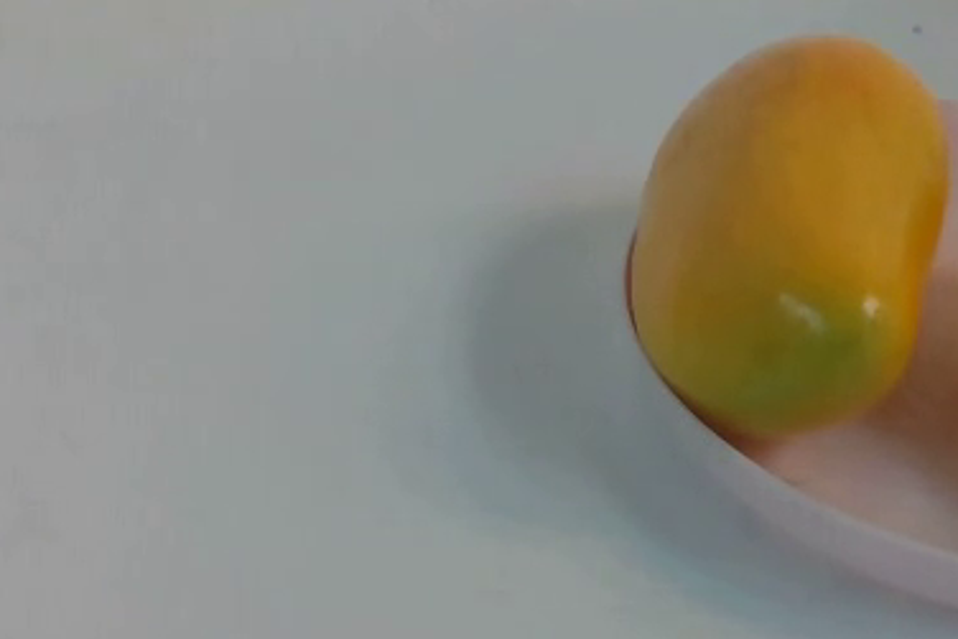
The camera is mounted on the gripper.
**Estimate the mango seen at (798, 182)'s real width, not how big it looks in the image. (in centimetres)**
Approximately 5.8 cm.

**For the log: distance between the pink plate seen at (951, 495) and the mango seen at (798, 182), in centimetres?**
Approximately 7.4 cm.

